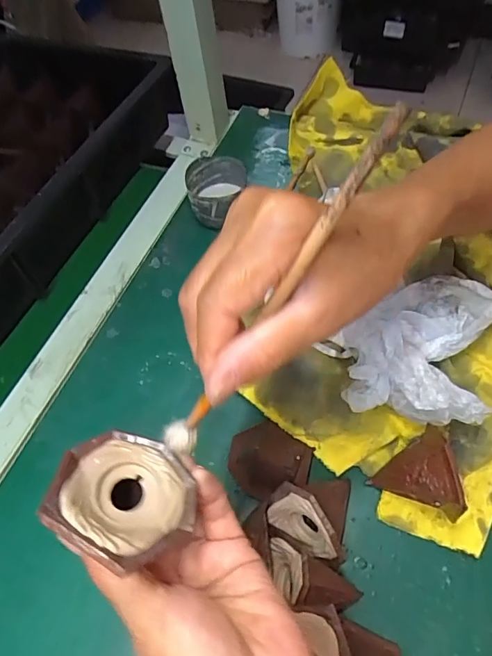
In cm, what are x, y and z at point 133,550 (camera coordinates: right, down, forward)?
(-4.6, 9.1, 18.8)

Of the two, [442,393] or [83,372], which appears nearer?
[442,393]

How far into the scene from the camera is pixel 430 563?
33.4cm

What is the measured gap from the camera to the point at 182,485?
22.0cm

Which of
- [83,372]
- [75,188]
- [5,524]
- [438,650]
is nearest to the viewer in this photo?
[438,650]

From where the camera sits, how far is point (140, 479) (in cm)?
22.1

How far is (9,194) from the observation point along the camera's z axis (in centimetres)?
56.1

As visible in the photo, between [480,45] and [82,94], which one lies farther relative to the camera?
[480,45]

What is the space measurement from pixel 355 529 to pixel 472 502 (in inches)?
3.54

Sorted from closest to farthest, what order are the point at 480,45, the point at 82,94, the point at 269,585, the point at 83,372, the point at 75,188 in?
the point at 269,585
the point at 83,372
the point at 75,188
the point at 82,94
the point at 480,45

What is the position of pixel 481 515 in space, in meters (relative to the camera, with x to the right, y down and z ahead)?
(0.173, 0.138, 0.338)

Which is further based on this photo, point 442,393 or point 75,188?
point 75,188

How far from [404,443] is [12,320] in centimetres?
40.3

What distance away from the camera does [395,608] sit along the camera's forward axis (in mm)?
323

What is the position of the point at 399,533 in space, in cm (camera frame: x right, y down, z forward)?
(11.5, 15.4, 34.5)

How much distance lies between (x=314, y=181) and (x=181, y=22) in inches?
8.75

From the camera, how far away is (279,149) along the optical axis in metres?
0.585

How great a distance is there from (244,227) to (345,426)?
247mm

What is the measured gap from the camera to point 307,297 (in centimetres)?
18.8

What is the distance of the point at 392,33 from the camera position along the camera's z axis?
1984 mm

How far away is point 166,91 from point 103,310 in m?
0.372

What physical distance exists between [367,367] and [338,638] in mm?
177

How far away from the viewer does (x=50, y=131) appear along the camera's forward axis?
62.6cm
